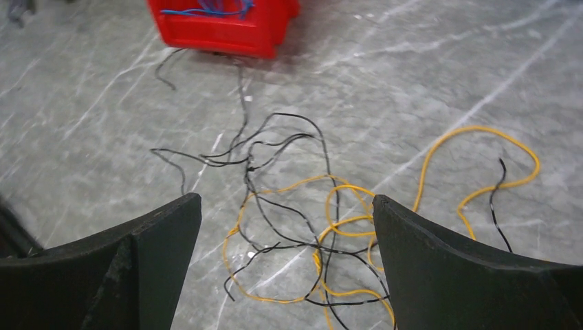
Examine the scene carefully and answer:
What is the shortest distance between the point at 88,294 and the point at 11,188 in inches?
17.12

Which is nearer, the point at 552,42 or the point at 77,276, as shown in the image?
the point at 77,276

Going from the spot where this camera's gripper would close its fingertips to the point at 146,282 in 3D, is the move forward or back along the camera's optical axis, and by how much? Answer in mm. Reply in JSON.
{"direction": "back", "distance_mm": 54}

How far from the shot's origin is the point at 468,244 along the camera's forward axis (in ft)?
0.27

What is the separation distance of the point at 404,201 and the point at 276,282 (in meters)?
0.12

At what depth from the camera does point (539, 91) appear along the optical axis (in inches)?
8.22

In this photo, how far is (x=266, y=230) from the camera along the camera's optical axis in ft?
0.84

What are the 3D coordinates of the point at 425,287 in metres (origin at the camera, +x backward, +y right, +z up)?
(-0.087, 0.038, -0.036)

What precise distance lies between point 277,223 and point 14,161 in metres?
0.37

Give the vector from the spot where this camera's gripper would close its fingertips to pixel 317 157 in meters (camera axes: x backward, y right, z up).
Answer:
(-0.104, 0.023, 0.024)

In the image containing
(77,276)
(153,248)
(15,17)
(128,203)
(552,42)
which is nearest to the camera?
(77,276)

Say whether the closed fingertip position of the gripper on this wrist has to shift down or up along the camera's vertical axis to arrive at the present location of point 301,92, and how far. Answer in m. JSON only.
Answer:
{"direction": "up", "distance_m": 0.082}

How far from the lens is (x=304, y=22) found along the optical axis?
27.6 cm

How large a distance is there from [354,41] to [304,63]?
4.7 cm

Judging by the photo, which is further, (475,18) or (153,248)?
(475,18)

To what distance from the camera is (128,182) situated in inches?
12.36

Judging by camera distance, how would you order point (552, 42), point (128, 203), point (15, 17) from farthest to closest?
point (15, 17), point (128, 203), point (552, 42)

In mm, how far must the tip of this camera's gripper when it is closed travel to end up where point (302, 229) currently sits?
105

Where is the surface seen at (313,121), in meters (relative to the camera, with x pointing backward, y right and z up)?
(-0.259, 0.015, 0.037)

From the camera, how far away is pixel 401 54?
0.24 m

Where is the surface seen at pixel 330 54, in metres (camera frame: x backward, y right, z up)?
(-0.263, 0.030, 0.096)

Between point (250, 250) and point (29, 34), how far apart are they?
1.445ft

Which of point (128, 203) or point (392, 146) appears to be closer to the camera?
point (392, 146)

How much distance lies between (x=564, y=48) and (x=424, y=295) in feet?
0.75

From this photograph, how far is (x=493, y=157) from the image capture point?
212 mm

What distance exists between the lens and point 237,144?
27.9cm

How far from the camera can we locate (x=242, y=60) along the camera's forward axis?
29.2 centimetres
